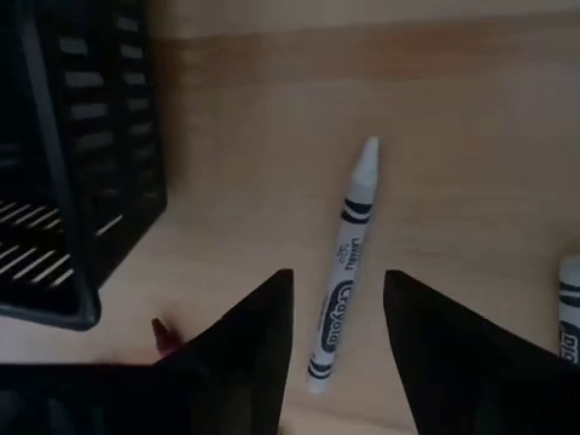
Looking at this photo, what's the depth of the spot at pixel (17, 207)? The camera is 146 mm from the spot at pixel (17, 207).
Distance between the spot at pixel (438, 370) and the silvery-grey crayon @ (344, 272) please They're about 53 mm apart.
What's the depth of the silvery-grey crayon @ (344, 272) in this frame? That's 123 mm.
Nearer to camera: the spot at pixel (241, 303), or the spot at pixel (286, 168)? Pretty sure it's the spot at pixel (241, 303).
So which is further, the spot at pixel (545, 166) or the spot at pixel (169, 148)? That's the spot at pixel (169, 148).
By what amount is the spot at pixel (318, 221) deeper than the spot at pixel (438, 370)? The spot at pixel (318, 221) is 53 mm farther back.
